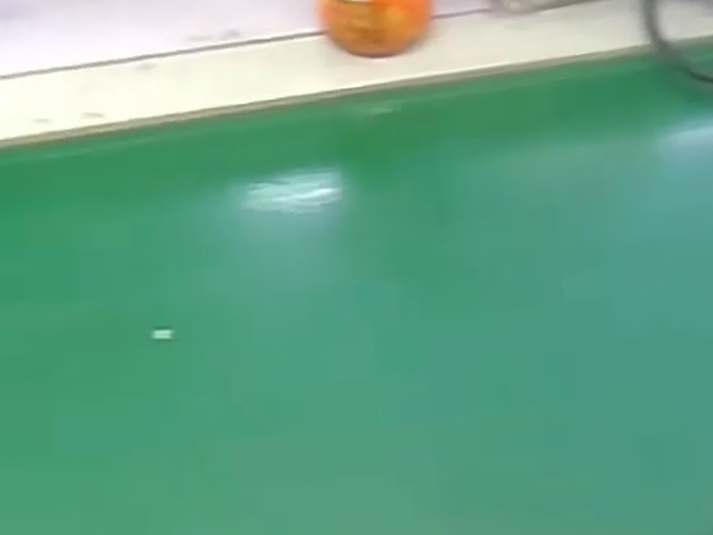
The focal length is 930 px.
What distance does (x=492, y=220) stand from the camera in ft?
2.323

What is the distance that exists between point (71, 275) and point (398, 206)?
26.7 cm

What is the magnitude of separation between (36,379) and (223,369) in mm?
146

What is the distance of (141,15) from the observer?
596 millimetres

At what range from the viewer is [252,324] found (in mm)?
753

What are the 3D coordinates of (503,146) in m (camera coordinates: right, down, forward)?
(0.112, -0.092, 0.698)

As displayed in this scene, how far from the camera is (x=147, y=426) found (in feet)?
2.439

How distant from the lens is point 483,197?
27.94 inches

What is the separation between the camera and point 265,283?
2.471 feet

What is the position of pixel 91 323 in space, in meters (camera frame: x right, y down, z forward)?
(-0.213, 0.045, 0.748)

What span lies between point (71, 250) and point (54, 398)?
0.118 m

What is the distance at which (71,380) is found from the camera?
74.3cm

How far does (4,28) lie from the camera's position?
565mm

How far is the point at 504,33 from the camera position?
557mm

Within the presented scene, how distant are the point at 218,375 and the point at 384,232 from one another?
0.177 m

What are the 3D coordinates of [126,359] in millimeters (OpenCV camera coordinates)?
(-186, 74, 750)

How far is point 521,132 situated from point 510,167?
27 mm

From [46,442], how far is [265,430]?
0.556 feet
